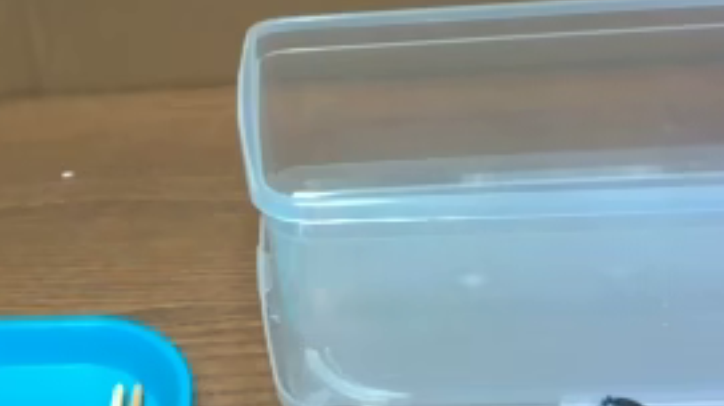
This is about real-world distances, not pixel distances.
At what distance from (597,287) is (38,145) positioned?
0.35 meters

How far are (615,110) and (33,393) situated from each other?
330 mm

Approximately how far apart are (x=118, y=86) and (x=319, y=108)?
0.23m

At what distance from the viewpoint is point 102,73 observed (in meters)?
0.61

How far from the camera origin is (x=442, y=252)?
332mm

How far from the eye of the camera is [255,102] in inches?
14.01

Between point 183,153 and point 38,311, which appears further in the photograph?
point 183,153

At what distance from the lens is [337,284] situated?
0.34 metres

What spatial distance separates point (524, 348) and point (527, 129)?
14.9cm

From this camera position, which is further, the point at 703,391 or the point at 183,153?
the point at 183,153

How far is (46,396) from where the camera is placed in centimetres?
35.3

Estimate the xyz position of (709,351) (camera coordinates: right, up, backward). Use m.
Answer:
(0.135, -0.058, -0.395)

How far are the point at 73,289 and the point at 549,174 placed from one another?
0.27 m

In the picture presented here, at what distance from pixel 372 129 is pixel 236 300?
125 mm

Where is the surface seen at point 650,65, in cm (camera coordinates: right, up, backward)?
(14.1, 7.1, -47.4)

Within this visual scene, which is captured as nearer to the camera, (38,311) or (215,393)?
(215,393)

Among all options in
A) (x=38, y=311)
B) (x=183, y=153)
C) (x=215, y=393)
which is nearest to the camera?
(x=215, y=393)

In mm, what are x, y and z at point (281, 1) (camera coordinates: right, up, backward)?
(-56, 141, -603)

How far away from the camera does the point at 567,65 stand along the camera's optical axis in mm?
466

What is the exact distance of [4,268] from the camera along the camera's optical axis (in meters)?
0.43

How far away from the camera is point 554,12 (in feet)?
1.47

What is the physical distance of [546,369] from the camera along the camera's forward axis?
38.4 centimetres

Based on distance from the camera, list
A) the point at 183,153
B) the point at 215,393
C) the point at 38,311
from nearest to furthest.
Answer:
the point at 215,393 < the point at 38,311 < the point at 183,153
